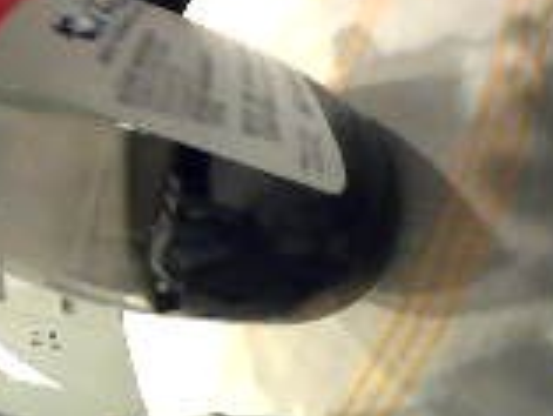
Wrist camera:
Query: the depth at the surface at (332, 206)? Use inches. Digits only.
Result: 2.4
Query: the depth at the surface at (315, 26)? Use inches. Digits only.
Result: 5.2
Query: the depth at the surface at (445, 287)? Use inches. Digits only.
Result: 2.3
